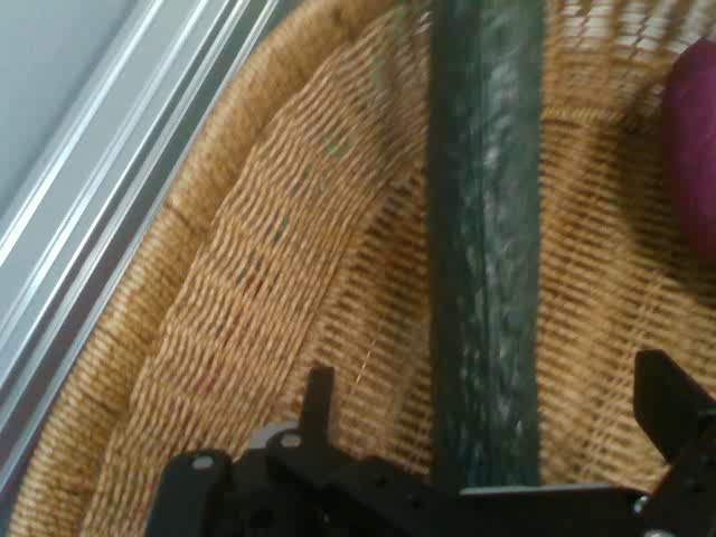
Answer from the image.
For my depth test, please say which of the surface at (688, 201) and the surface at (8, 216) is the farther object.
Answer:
The surface at (8, 216)
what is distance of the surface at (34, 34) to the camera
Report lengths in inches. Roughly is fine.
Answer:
12 in
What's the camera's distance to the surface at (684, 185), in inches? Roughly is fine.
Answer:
10 in
